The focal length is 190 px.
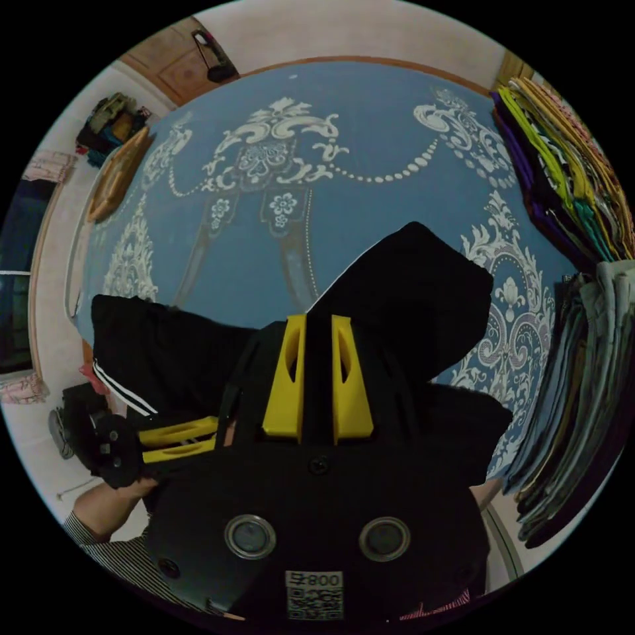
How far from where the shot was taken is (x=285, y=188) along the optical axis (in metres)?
0.241

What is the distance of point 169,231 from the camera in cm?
29.0

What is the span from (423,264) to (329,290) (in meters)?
0.130

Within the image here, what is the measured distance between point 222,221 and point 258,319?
0.598 ft

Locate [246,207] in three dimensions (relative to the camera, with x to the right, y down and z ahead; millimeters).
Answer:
(-112, -185, 254)

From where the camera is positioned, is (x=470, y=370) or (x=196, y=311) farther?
(x=196, y=311)

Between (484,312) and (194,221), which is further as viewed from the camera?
(194,221)

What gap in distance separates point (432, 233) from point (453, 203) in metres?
0.071

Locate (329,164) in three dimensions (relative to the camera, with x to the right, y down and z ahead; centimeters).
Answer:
(2.1, -24.4, 22.6)

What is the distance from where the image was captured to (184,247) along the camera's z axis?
280 millimetres

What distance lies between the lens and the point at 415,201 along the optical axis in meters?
0.207

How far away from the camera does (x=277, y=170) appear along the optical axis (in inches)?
9.53

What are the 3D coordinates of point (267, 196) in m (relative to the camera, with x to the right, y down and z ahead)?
(-0.076, -0.197, 0.246)

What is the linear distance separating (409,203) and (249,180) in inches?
10.12

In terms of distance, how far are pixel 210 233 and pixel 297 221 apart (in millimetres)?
157

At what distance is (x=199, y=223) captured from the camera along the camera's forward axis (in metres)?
0.273

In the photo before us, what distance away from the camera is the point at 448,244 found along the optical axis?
0.665 feet

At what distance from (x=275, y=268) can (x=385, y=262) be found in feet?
0.480

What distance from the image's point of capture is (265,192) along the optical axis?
0.247 metres

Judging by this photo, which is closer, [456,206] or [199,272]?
[456,206]

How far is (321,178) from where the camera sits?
9.06 inches
